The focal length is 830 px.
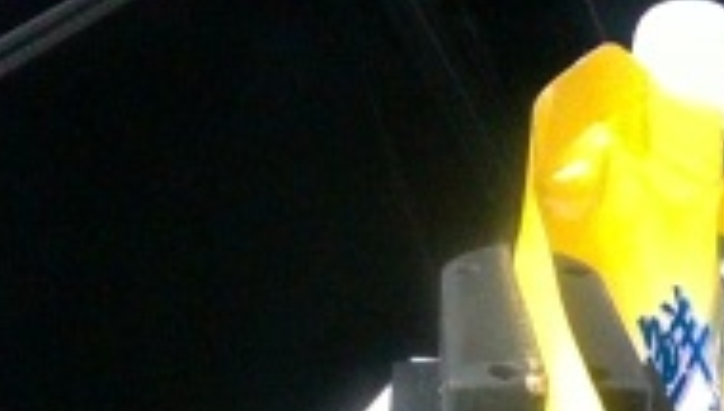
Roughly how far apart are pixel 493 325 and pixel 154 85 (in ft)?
3.79

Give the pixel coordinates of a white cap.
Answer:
(687, 47)

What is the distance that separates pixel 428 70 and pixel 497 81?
0.13m

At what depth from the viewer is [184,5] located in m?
1.22

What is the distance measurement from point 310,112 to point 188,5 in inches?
9.61

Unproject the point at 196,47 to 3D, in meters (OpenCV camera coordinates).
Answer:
(-0.233, -0.223, 1.231)

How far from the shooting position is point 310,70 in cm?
135.2

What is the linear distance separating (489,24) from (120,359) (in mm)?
828

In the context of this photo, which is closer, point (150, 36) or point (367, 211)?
point (150, 36)

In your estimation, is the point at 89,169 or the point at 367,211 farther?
the point at 367,211

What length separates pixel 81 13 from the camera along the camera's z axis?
1.13m

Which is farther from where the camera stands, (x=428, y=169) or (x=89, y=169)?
(x=428, y=169)

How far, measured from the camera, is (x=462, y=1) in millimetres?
1408

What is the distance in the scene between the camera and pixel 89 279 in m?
1.12

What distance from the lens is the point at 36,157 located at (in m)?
1.09

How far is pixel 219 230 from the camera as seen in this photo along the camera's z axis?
1.24 m

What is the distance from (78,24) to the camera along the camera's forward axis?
3.690ft

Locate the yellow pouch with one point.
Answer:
(615, 226)

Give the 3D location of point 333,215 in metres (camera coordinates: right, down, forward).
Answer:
(-0.044, 0.018, 1.366)
